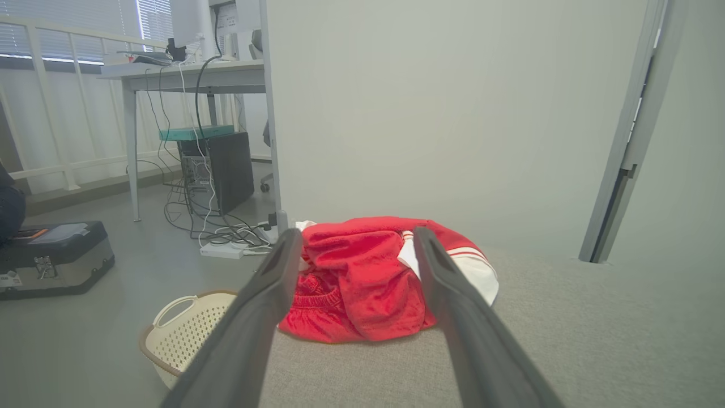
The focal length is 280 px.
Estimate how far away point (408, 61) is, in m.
0.741
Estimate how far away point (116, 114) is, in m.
2.219
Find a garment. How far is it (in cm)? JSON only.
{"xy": [358, 302], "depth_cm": 28.3}
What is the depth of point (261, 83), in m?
1.011
